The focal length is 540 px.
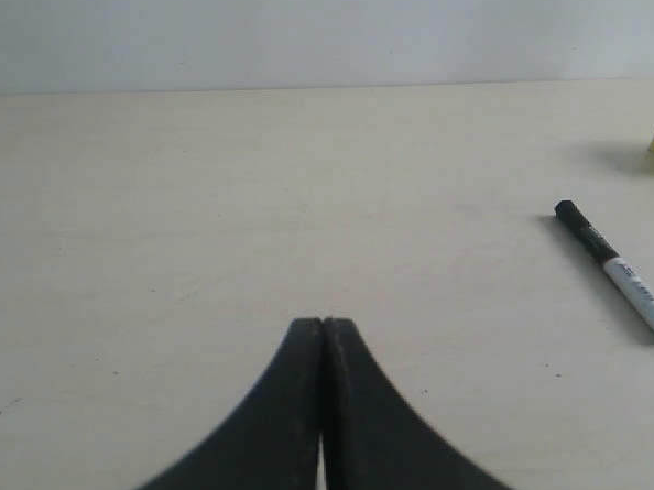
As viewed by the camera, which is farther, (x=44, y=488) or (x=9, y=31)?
(x=9, y=31)

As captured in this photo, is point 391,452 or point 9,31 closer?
point 391,452

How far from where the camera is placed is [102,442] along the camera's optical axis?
0.29 metres

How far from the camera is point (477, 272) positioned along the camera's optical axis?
408mm

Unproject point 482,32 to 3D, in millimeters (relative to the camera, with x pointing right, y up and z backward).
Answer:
(200, 273, -689)

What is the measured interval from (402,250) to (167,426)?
214 mm

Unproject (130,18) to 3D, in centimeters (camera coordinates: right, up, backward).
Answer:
(-21.7, 25.0, -58.8)

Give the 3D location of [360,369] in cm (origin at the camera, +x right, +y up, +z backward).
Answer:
(0.6, -2.1, -9.4)

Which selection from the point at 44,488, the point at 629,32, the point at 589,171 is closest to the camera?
the point at 44,488

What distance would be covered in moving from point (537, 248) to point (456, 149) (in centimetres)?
17.1

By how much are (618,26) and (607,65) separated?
0.182ft

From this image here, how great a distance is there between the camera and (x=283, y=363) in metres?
0.10

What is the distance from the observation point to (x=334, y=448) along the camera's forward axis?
0.09m

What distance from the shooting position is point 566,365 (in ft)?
1.12

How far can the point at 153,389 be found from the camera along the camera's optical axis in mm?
315

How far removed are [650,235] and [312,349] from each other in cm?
44.5

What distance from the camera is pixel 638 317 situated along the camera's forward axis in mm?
378

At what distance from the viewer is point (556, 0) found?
2.234 ft

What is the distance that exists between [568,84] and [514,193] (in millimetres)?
334

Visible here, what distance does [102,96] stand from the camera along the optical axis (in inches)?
24.61

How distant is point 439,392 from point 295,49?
47.3cm

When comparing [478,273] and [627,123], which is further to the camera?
[627,123]

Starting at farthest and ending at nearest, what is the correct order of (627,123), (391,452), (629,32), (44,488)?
(629,32) → (627,123) → (44,488) → (391,452)
